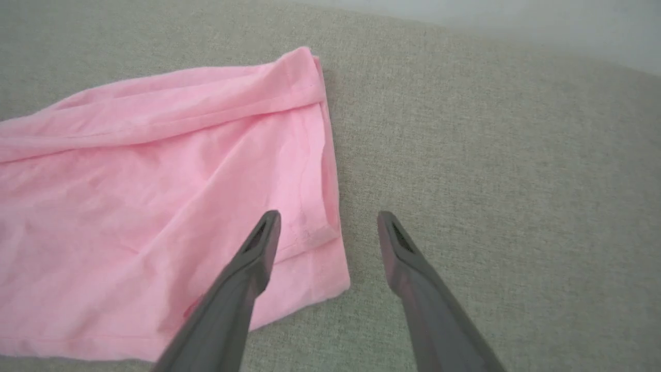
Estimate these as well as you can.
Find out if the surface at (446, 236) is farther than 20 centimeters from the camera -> No
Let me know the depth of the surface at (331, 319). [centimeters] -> About 13.6 centimeters
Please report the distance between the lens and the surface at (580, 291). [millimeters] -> About 145 millimeters
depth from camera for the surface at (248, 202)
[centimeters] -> About 14.0 centimeters
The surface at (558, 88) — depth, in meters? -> About 0.203 meters
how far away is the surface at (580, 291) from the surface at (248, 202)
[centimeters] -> About 20.3 centimeters
